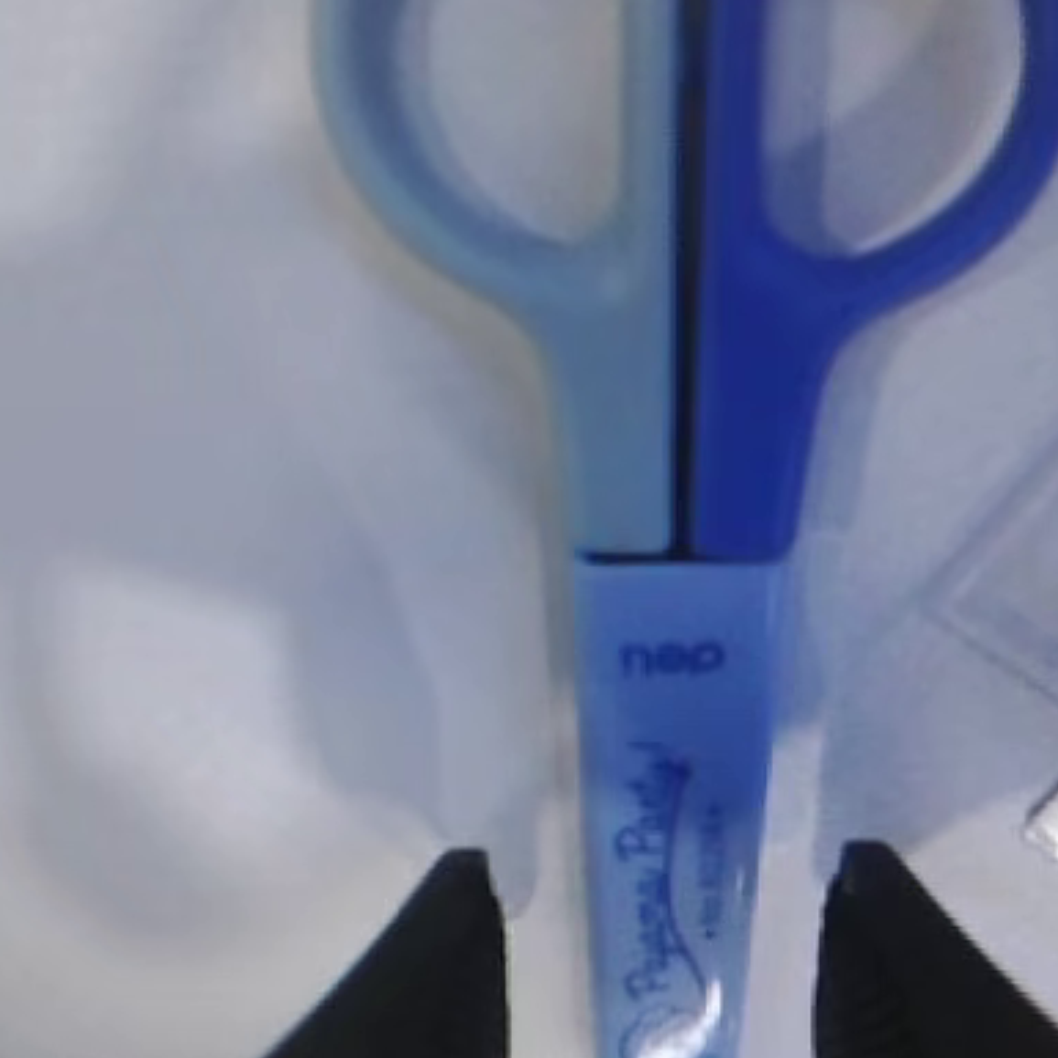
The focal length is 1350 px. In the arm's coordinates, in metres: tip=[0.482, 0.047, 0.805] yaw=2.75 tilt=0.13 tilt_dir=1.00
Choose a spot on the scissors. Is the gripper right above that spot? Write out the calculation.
Scissors: pixel (677, 603)
Going straight down, the gripper lands at: (654, 873)
Gap right in the image ≈ 0.002 m
Gap up in the image ≈ 0.027 m
Image right, in the arm's axes = (cos(yaw), sin(yaw)) = (cos(2.75), sin(2.75)) = (-0.924, 0.382)
Image up, in the arm's axes = (-sin(yaw), cos(yaw)) = (-0.382, -0.924)
Move = gap right × image right + gap up × image up = 0.002 × (-0.924, 0.382) + 0.027 × (-0.382, -0.924) = (-0.012, -0.024) m
New position = tip + move = (0.482, 0.047) + (-0.012, -0.024) = (0.470, 0.023) m
Distance to move = √((-0.012)² + (-0.024)²) = 0.027 m
Lined up (within 0.02 m)? 0.027 ≥ 0.02, so no
